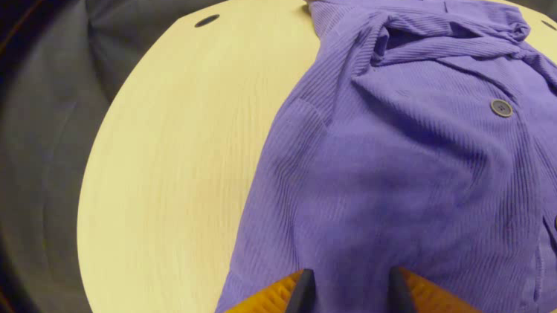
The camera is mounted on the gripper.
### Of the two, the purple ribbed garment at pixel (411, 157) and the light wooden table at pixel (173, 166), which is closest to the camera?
purple ribbed garment

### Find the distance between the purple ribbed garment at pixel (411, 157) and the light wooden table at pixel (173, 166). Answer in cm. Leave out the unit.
21.5

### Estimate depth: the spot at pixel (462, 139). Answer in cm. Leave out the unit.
13.3

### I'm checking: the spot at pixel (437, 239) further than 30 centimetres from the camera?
No

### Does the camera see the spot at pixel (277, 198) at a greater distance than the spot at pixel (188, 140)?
No

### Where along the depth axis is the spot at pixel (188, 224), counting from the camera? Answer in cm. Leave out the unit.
18.8

